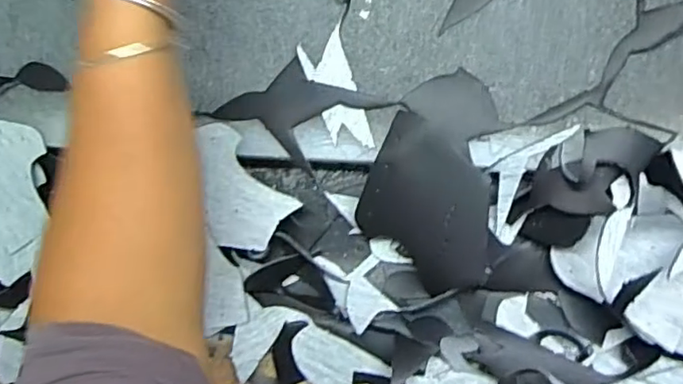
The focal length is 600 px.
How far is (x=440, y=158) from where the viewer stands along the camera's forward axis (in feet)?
1.429

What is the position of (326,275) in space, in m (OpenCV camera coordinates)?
(-0.012, 0.066, 0.472)

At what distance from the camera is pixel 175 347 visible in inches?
13.24

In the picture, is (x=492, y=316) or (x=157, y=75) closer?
(x=157, y=75)

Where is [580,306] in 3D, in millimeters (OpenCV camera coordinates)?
(176, 84, 439)

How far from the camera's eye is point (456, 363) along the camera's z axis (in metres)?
0.441

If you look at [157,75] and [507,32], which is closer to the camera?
[157,75]

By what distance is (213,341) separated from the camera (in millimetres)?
477

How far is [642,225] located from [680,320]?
0.070m

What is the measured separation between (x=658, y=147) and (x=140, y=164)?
0.324 metres

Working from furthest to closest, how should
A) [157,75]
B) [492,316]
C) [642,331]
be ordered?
1. [492,316]
2. [642,331]
3. [157,75]

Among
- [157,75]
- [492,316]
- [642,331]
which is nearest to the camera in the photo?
[157,75]

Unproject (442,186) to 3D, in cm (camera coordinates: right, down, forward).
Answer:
(7.4, -0.4, 43.7)

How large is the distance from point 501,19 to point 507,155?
0.101 m

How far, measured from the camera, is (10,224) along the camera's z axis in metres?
0.497

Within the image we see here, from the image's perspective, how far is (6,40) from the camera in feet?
1.606

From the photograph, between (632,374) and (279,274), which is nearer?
(632,374)

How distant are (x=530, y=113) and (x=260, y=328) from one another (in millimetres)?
259

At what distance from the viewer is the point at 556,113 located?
42.8cm

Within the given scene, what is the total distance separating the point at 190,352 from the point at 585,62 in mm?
330

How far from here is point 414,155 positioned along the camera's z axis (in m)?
0.440

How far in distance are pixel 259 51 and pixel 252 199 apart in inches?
4.57

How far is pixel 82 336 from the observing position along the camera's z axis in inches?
12.36
